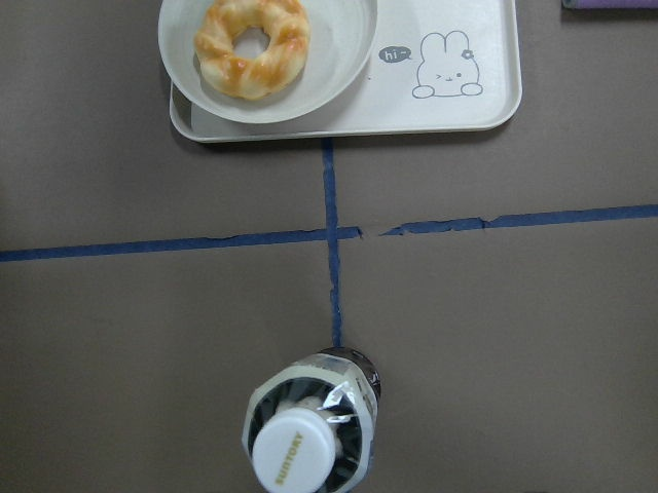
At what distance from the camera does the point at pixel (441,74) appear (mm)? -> about 420 mm
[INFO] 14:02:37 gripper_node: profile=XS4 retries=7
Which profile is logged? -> The logged profile is XS4.
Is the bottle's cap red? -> No, the bottle's cap is white.
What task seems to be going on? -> Possibly tabletop handling of food and drink items
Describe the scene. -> A grey-brown surface is marked with crossing lines of blue tape, torn in places. At the top, a ring-shaped pastry sits in a round white dish that overlaps a white tray with a bunny drawing. A bottle with a white cap stands near the bottom, and part of a purple object shows at the top right.
